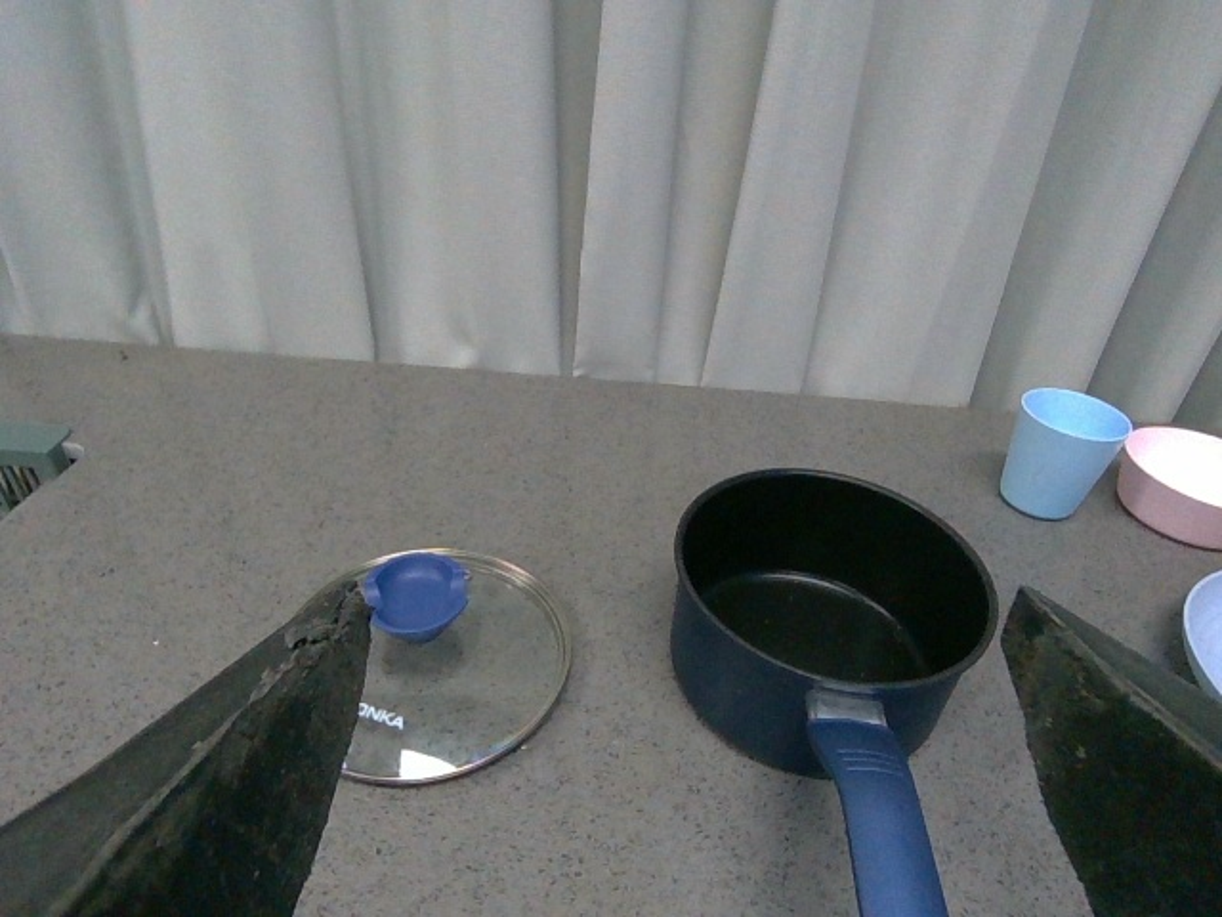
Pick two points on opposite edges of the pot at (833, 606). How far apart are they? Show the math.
Physical span ≈ 13.1 cm
Edge pixels: (675, 664), (940, 710)
Span in the image = √((940 - 675)² + (710 - 664)²) = 269 px
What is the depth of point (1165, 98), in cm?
58.7
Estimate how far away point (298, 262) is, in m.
0.690
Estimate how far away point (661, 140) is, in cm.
60.9
